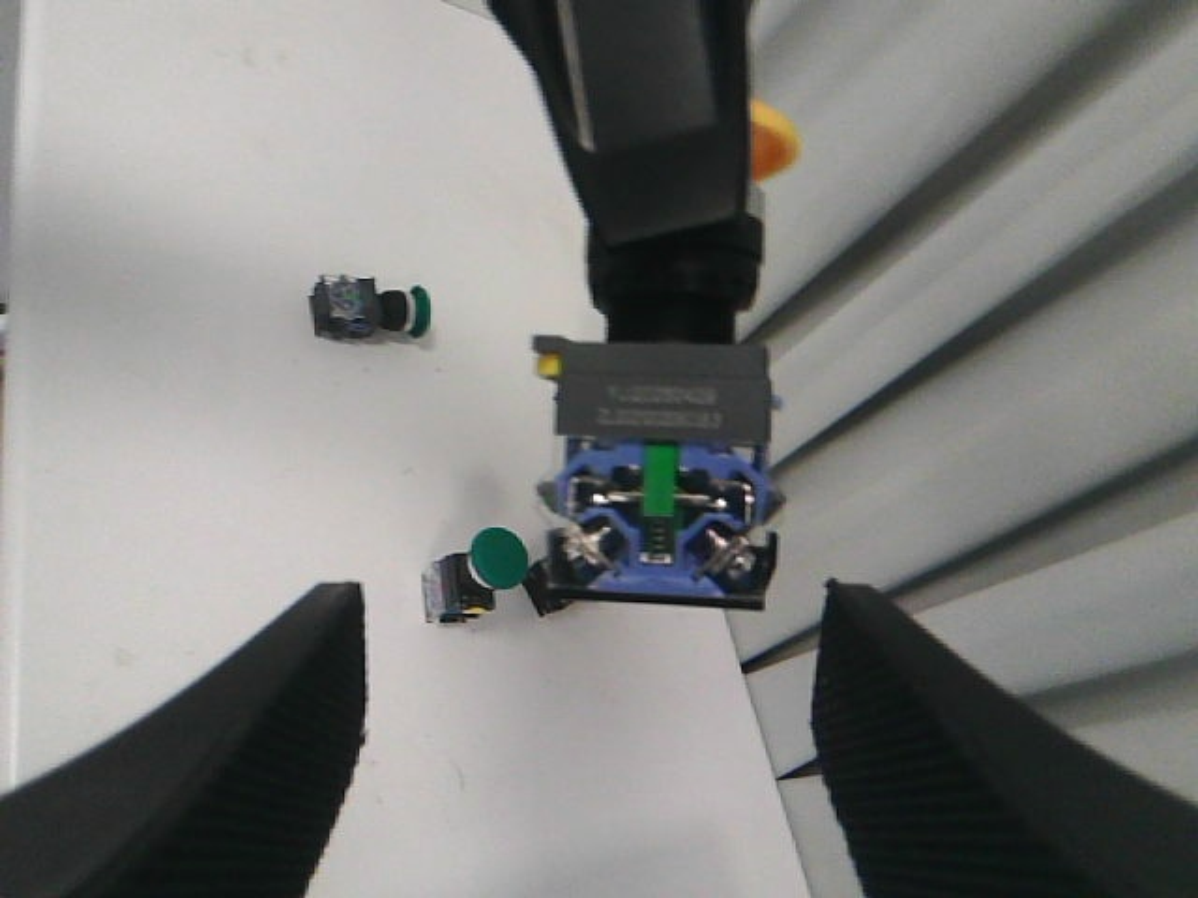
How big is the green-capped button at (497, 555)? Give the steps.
True size ≈ 3.8 cm
Edge pixels: (485, 529), (513, 586)
Size in the image = √((513 - 485)² + (586 - 529)²) = 64 px
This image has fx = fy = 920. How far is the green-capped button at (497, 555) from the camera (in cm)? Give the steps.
Distance = focal length · true size / size in the image = 920 · 3.8 / 64 = 54.6 cm
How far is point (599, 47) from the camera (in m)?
0.121
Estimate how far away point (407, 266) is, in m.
0.721
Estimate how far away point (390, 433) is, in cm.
63.9
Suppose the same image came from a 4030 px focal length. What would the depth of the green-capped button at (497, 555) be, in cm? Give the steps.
Distance = focal length · true size / size in the image = 4030 · 3.8 / 64 = 239.3 cm
